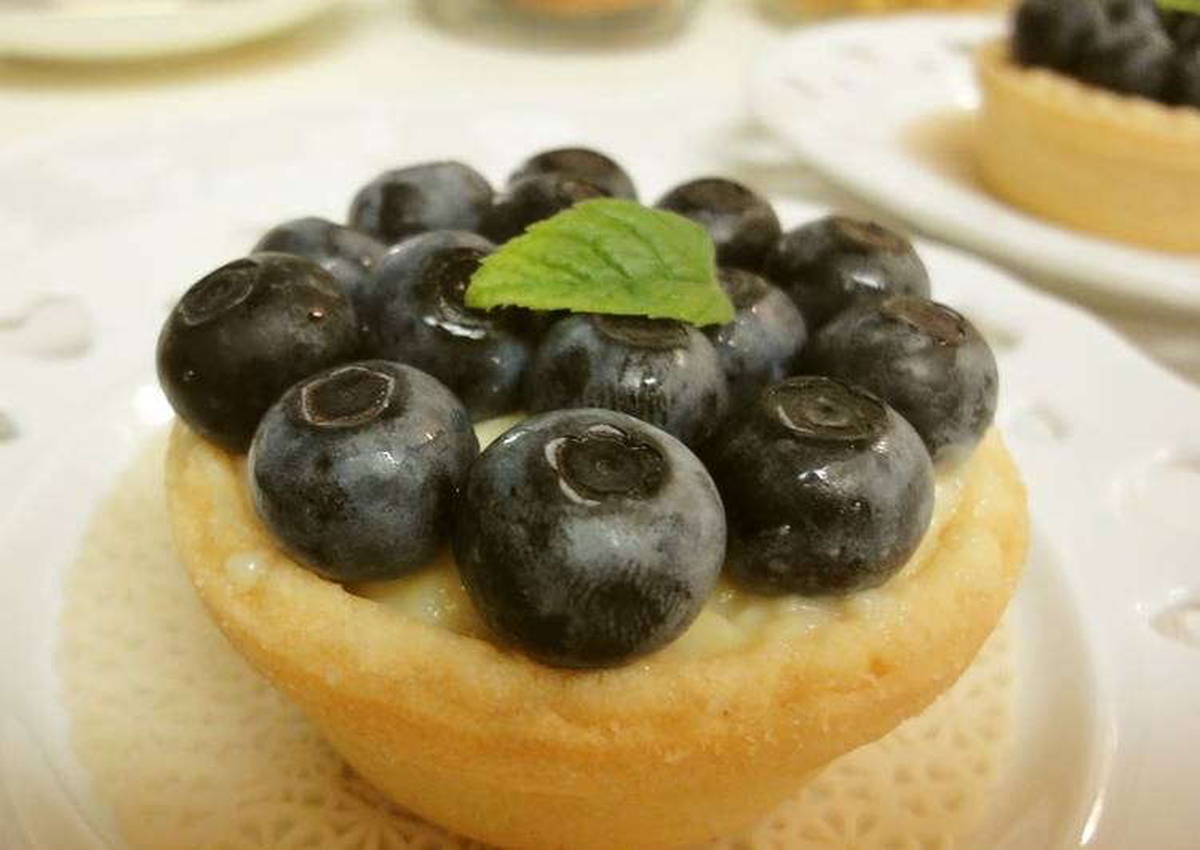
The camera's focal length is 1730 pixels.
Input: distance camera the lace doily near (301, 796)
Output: 14.5 centimetres
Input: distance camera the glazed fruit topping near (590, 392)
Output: 13.3 centimetres
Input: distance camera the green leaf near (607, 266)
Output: 14.0 centimetres
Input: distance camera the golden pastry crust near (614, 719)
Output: 12.7 centimetres
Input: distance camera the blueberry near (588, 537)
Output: 11.9 centimetres
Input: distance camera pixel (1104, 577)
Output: 16.2 centimetres
